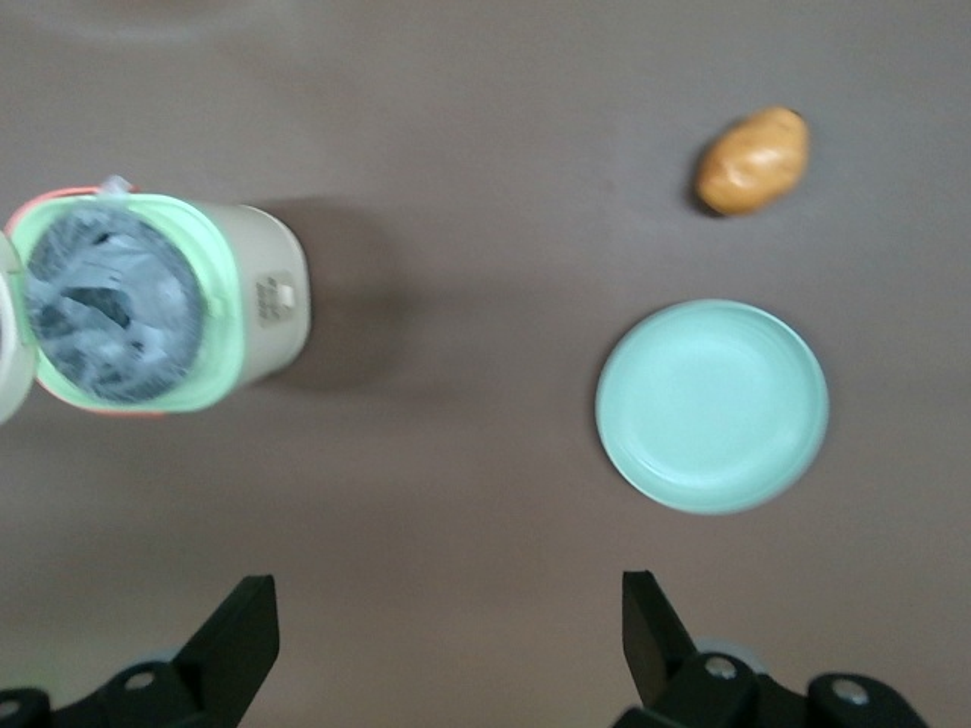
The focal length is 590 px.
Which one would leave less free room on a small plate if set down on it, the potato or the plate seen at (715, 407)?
The plate.
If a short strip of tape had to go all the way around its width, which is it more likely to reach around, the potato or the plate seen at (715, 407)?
The potato.
